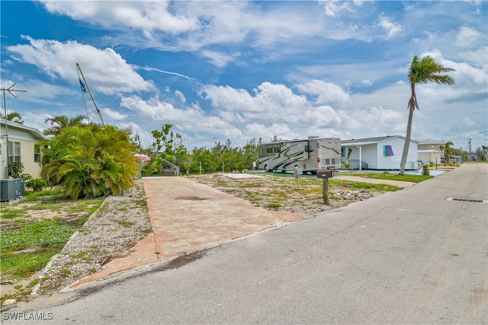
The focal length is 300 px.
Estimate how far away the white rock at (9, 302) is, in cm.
326.4
